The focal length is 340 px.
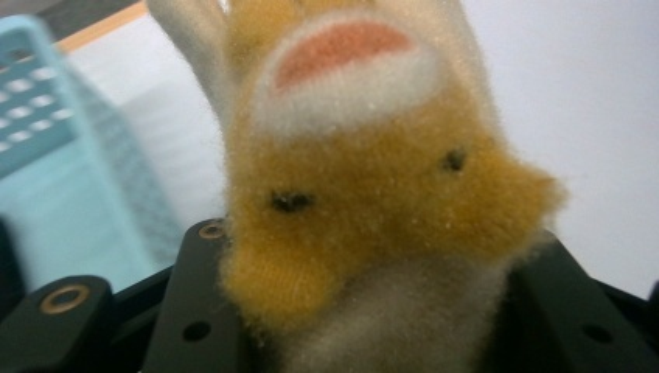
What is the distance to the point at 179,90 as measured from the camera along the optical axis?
10.16 inches

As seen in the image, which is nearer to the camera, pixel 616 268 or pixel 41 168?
pixel 616 268

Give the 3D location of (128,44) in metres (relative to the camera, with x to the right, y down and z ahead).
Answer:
(-0.165, -0.117, 0.274)

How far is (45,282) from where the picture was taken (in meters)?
0.209

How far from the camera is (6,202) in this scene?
0.747ft

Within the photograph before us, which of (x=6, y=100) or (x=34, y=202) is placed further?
(x=34, y=202)

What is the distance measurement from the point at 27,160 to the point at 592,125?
1.304 feet

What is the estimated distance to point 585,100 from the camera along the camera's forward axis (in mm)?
242

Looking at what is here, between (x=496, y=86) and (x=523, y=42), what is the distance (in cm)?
4.8

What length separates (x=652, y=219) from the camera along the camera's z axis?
214mm

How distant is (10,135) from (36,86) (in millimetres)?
43

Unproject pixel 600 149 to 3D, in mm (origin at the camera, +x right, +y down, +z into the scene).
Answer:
(186, -25, 229)

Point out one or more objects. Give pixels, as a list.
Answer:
- plush toy [366,179]

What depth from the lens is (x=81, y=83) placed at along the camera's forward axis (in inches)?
8.05

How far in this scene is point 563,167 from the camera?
22.7 cm

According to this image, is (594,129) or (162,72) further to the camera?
(162,72)

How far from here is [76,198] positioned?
0.228m

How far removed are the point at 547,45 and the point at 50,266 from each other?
0.384m
